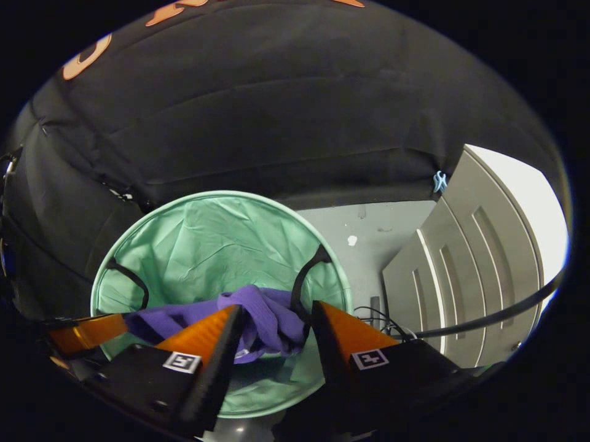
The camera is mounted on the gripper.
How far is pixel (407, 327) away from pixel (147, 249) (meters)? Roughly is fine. Roughly 0.70 m.
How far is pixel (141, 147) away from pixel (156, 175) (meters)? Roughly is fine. Roughly 0.18 m.
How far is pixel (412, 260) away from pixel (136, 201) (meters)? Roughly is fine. Roughly 1.17 m.
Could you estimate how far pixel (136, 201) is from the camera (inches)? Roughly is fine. Roughly 29 in.
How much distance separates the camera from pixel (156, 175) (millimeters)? Roughly 675 mm.
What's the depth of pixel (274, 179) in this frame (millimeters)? Roughly 829 mm.
